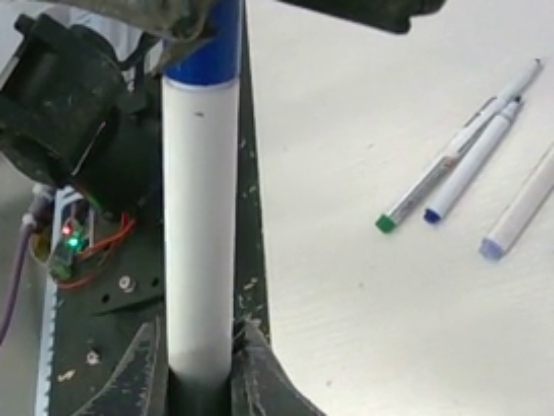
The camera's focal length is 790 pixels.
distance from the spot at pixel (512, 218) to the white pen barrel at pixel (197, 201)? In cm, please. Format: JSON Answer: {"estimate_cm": 34.1}
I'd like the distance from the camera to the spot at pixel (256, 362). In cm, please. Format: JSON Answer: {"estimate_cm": 11.7}
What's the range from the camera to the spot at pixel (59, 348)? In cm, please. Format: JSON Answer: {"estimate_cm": 52.3}
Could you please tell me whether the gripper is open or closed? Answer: The gripper is closed around an object.
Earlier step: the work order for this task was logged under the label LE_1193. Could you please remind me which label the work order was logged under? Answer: The work order was logged under the label LE_1193.
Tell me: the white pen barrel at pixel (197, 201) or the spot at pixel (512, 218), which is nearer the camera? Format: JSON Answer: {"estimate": "white pen barrel at pixel (197, 201)"}
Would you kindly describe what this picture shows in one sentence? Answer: A close-up view shows dark gripper fingers holding a white cylindrical object with a blue section, next to a white surface with pens lying on it and some wired electronics on the left.
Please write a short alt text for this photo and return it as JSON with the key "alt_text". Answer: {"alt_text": "A robot gripper holding a white and blue marker-like object beside a white surface with several pens on it"}
